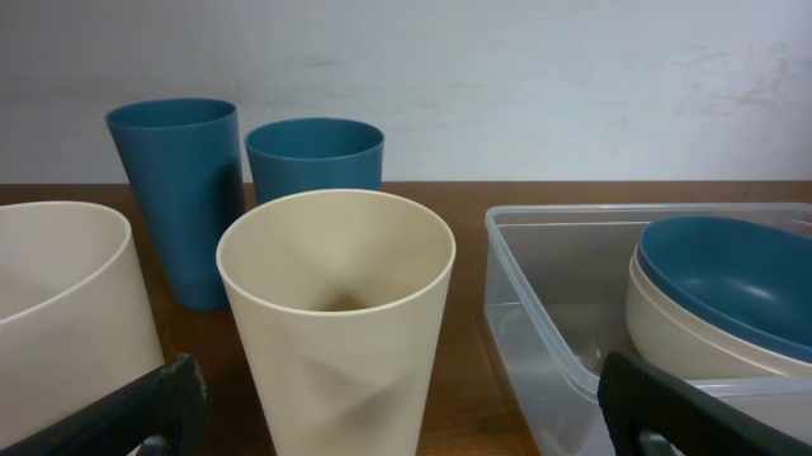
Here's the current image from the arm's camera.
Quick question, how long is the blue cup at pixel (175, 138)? 17.7 centimetres
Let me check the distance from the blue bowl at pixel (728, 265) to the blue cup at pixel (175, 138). 45.9 centimetres
